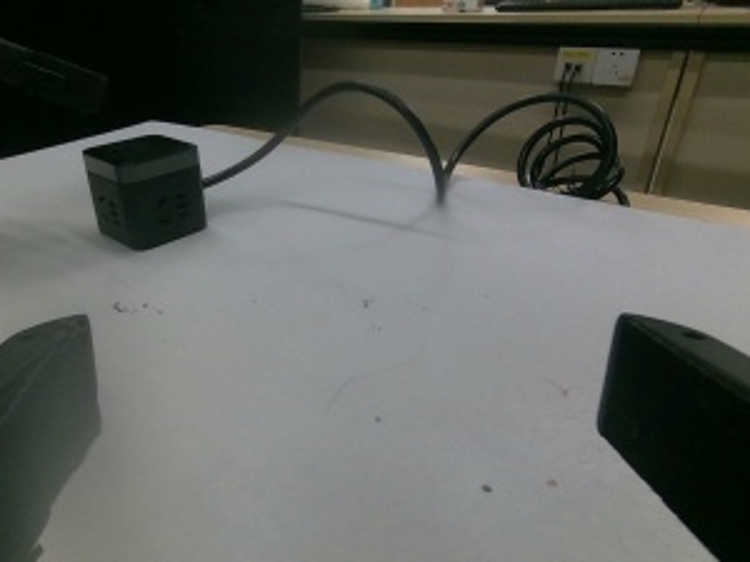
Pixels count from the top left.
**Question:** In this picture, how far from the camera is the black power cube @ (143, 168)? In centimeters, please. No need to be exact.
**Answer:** The depth is 33 cm.

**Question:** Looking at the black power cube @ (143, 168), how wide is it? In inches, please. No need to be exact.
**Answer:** 3 in wide.

